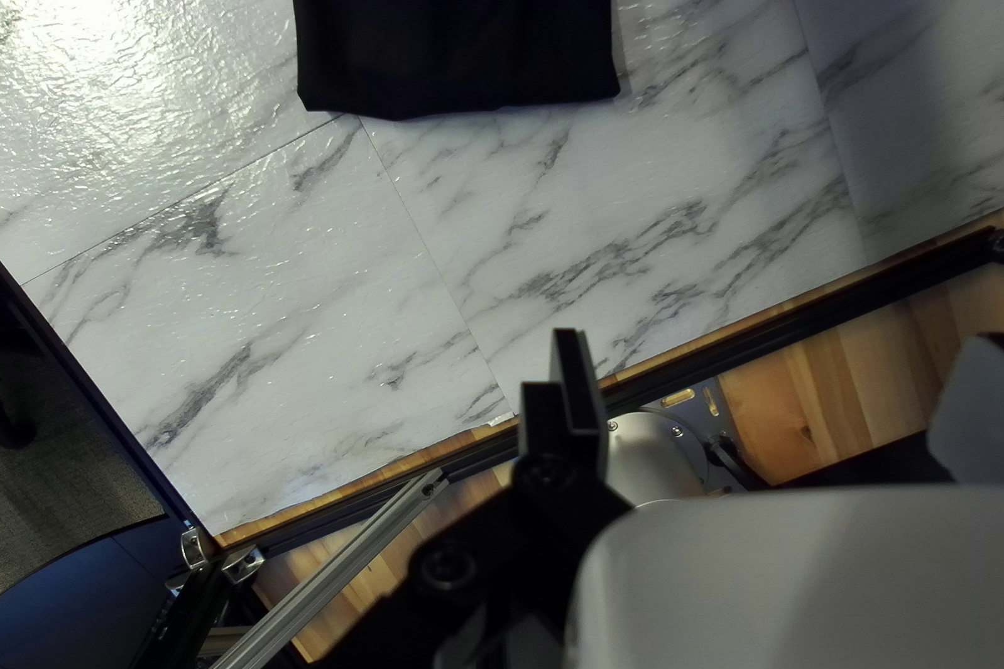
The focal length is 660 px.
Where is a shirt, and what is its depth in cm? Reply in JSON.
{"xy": [458, 53], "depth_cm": 44.5}
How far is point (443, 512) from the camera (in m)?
0.611
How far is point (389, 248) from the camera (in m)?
0.516
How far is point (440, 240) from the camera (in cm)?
51.3
